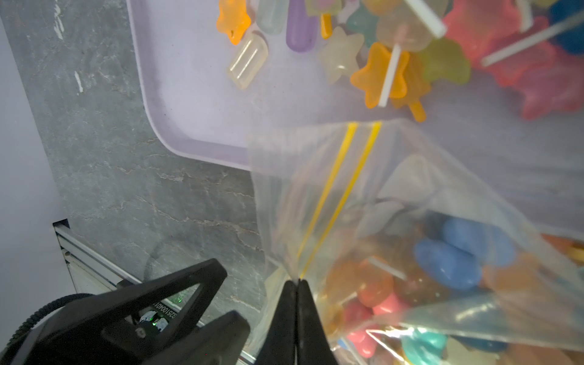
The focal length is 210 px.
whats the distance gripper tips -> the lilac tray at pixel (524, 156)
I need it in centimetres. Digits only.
10.7
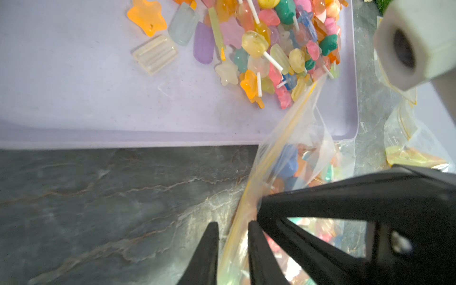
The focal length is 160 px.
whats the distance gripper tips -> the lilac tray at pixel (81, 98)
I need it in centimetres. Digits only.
10.6
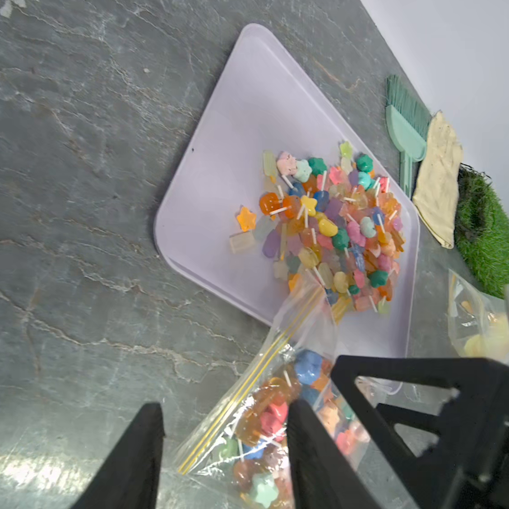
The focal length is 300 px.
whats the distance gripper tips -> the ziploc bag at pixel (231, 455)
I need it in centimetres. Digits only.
18.9
